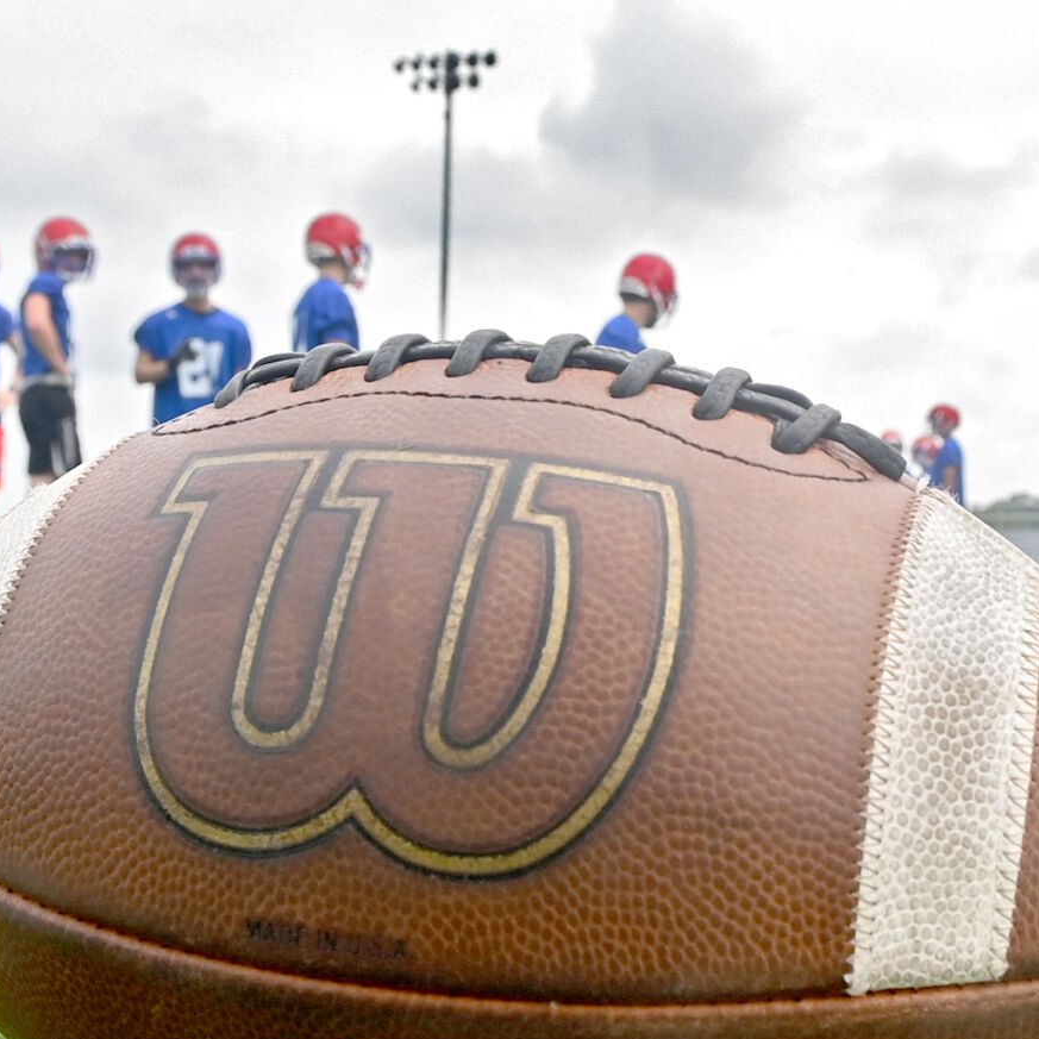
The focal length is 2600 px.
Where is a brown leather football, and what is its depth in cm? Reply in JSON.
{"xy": [545, 807], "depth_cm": 45.3}
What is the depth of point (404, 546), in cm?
47.6
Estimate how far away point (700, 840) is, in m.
0.453
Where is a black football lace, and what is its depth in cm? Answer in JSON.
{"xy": [579, 352], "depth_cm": 51.7}
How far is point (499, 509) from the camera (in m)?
0.478
